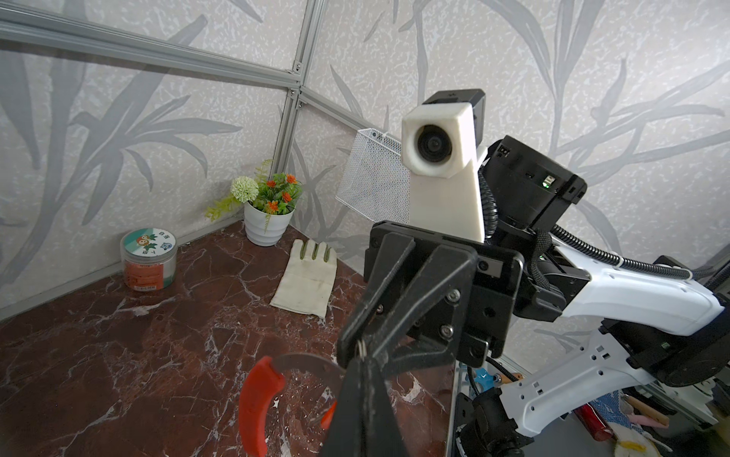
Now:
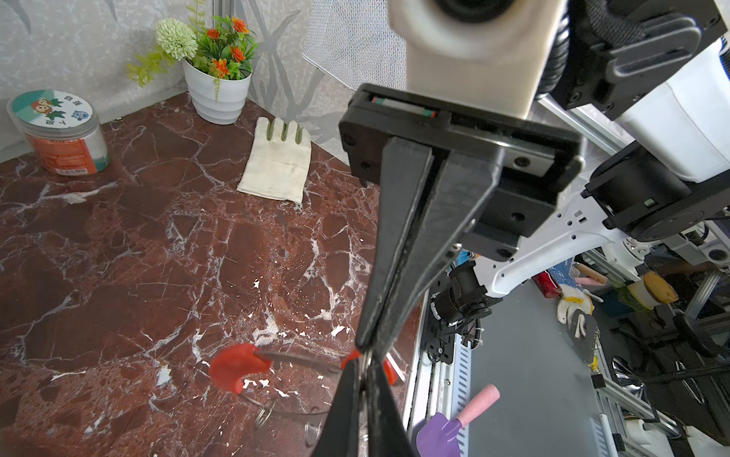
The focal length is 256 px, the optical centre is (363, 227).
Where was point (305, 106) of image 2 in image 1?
[334, 230]
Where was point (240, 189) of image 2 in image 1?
[272, 303]
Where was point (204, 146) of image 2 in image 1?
[248, 265]
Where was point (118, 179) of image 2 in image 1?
[176, 294]
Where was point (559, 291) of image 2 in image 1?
[610, 432]
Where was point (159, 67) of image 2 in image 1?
[228, 208]
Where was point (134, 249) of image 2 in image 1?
[175, 360]
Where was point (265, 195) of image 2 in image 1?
[293, 309]
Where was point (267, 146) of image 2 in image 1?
[299, 264]
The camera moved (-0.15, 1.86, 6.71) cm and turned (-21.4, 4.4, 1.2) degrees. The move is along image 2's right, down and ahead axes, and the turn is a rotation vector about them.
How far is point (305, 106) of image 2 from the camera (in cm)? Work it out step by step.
Match in image 1: (334, 230)
Lens distortion: small, but non-square pixels can throw off triangulation
Depth by eye ≈ 72.2 cm
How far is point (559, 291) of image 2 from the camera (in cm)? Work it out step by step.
Match in image 1: (610, 432)
Lens distortion: small, but non-square pixels can throw off triangulation
Depth by eye ≈ 75.2 cm
